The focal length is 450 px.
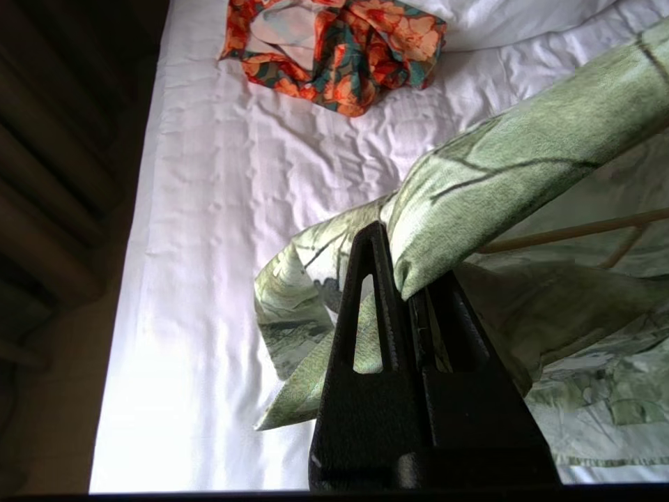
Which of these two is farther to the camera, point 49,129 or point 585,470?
point 49,129

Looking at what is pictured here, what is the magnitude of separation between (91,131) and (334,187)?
1254 millimetres

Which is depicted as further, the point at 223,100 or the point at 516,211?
the point at 223,100

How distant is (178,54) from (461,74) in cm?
61.1

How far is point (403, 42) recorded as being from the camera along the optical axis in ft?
2.586

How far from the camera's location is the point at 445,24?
78.3 centimetres

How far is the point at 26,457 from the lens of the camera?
3.992ft

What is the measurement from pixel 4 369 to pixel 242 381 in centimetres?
104.2

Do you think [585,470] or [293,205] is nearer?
[585,470]

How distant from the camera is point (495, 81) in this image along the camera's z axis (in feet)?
2.699

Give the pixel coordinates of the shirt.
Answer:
(533,147)

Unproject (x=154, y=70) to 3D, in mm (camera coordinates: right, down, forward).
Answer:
(-753, -754, 1892)

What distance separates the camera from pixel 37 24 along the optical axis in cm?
148.5

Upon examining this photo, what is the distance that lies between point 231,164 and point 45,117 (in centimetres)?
90.0

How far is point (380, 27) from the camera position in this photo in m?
0.791

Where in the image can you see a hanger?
(637, 217)

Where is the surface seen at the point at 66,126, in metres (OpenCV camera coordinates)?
(-0.850, -0.394, 1.440)

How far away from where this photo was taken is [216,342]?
25.13 inches

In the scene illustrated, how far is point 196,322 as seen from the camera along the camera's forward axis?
65.8 cm
